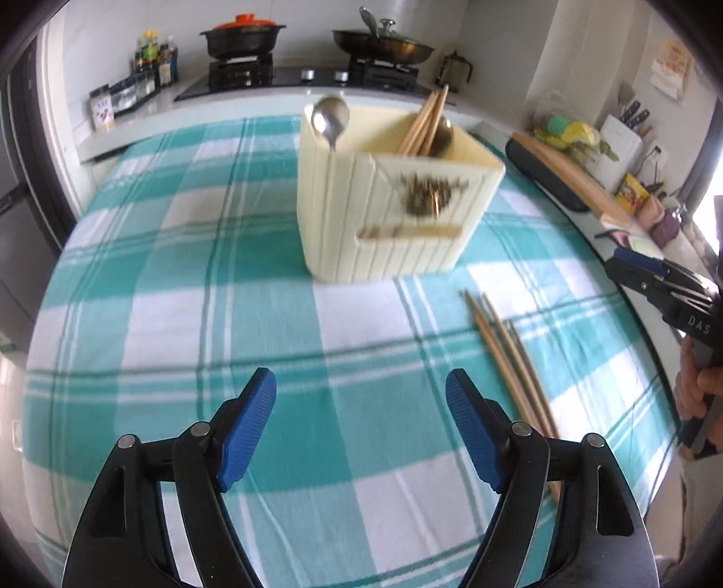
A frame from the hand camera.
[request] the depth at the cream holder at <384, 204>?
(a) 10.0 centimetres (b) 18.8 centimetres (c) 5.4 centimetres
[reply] (b) 18.8 centimetres
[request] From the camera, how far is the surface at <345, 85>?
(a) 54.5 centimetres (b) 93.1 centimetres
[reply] (a) 54.5 centimetres
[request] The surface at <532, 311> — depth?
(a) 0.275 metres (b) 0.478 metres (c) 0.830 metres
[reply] (a) 0.275 metres
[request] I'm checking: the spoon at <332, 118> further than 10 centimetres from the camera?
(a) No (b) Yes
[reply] (b) Yes
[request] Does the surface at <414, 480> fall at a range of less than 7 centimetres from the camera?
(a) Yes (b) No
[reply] (b) No
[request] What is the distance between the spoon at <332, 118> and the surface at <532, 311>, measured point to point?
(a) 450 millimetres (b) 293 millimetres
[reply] (b) 293 millimetres
